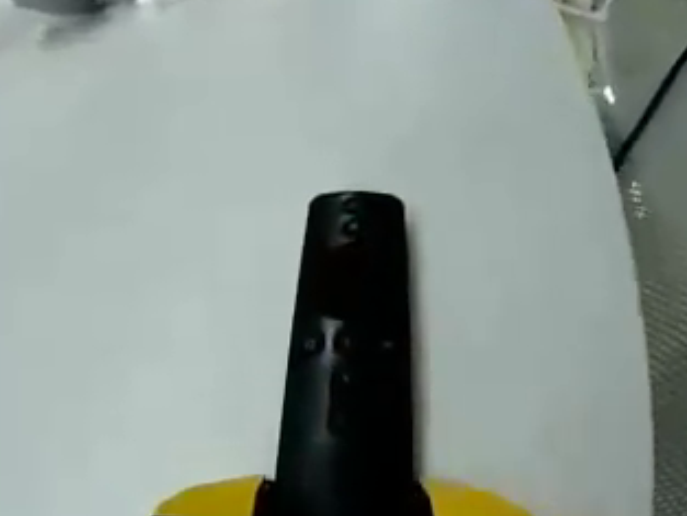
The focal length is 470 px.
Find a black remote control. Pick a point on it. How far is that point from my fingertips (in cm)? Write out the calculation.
Where the fingertips would meet: at (340, 429), depth ≈ 12.4 cm
Black remote control: at (341, 497), depth ≈ 10.0 cm
Ahead = object depth − fingertip depth = 10.0 − 12.4 = -2.4 cm
Right of the fingertips ≈ 0.0 cm
Down from the fingertips ≈ 0.9 cm
Distance = √(ahead² + right² + down²) = √((-2.4)² + 0.0² + 0.9²) = 2.6 cm
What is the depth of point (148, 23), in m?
0.339
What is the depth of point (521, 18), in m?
0.331
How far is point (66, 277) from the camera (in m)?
0.171
